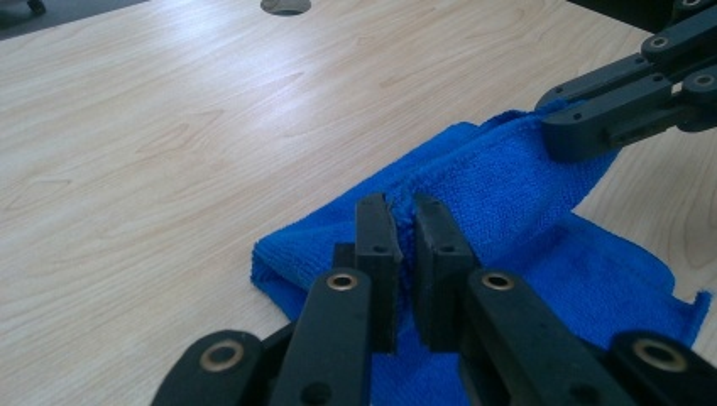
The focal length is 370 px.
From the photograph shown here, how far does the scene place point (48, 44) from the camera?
29.3 centimetres

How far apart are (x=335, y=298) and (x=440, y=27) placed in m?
0.348

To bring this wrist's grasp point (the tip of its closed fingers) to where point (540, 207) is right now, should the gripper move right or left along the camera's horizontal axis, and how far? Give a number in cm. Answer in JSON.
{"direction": "right", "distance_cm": 5.9}

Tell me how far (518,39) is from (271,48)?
22.8cm

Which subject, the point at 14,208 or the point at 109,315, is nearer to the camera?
the point at 109,315

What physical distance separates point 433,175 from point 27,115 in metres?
0.282

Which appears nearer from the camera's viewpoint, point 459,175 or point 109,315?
point 459,175

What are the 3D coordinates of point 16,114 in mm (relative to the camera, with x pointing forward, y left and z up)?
(242, 228, 59)

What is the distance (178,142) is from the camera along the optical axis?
235mm

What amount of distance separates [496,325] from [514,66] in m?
0.314

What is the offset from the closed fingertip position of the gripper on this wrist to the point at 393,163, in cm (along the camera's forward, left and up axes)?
(11.6, -1.2, 3.2)

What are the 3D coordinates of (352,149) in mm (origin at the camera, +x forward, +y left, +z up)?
(240, 4, 35)

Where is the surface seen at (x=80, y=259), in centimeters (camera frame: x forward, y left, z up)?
(18.1, 13.9, -2.8)

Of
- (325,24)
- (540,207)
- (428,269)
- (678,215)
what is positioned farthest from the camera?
(325,24)

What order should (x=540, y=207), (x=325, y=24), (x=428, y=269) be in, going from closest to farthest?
(x=428, y=269) < (x=540, y=207) < (x=325, y=24)

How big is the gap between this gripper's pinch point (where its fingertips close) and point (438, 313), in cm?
4.2

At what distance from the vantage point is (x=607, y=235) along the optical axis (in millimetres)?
200

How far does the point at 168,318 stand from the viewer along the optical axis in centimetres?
16.6

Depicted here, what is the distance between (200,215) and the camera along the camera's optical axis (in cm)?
20.1

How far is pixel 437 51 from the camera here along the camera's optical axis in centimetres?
32.2

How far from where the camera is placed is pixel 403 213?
0.096 m

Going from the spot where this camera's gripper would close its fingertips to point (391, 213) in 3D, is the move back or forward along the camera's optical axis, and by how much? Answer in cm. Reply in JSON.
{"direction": "back", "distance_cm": 1.9}

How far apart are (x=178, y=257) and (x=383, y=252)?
0.146 metres

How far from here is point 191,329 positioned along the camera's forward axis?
164mm

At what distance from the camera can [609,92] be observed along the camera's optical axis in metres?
0.143

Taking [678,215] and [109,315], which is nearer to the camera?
[109,315]

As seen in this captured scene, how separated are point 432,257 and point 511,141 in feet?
0.271
